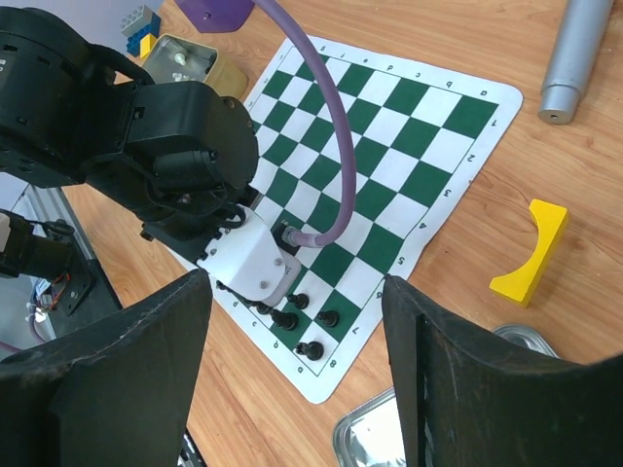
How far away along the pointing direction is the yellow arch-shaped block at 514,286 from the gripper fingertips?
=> 7.8 cm.
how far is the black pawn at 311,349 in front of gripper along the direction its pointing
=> 7.8 cm.
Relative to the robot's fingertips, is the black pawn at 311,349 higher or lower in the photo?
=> Lower.
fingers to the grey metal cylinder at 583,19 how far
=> 33.7 cm.
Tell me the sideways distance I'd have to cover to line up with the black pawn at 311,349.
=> 0.5 cm to the right.
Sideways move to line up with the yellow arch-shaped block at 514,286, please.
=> 15.0 cm to the right.
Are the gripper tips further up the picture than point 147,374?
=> Yes.
